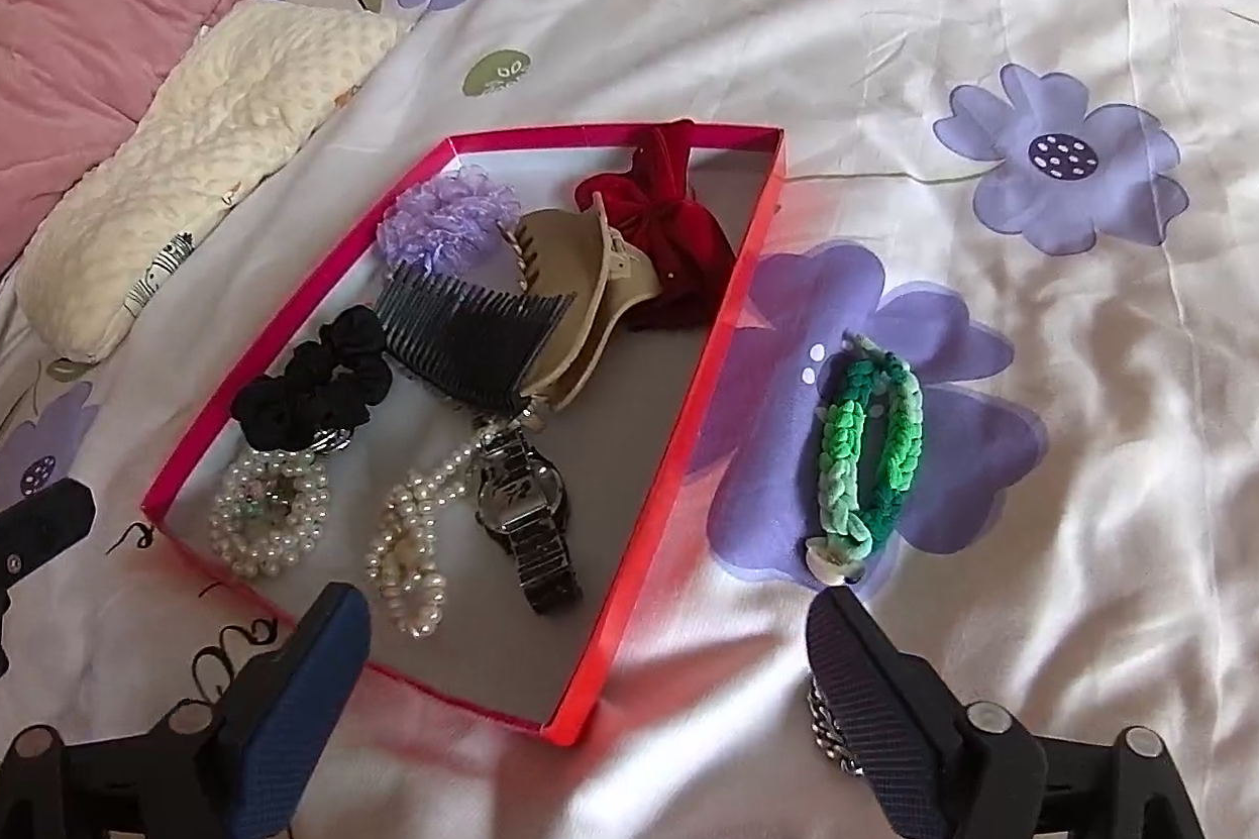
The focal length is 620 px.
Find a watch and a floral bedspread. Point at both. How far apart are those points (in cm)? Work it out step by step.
Watch: pixel (521, 514), depth ≈ 19.1 cm
Floral bedspread: pixel (1065, 264), depth ≈ 22.6 cm
Offset across the image ≈ 27.3 cm
Depth offset = 22.6 - 19.1 = 3.5 cm
Straight-line distance = √(offset across the image² + depth offset²) = √(27.3² + 3.5²) = 27.5 cm
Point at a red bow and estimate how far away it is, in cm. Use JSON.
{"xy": [650, 204], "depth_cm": 27.4}
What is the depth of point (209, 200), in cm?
41.4
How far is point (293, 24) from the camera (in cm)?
49.7
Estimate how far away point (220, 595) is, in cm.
19.1
